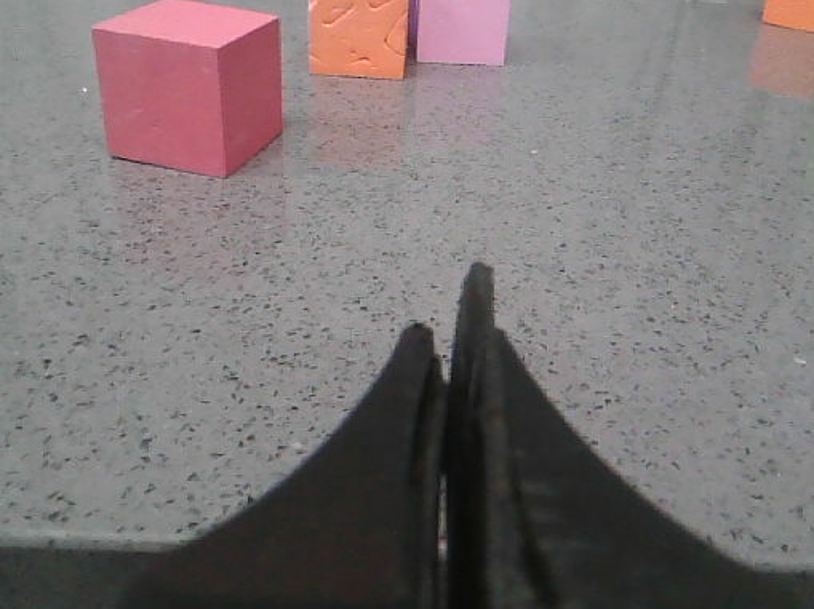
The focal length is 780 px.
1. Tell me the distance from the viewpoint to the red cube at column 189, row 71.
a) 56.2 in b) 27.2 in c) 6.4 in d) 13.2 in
d
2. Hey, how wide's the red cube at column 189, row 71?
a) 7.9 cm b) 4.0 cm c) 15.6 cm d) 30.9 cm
a
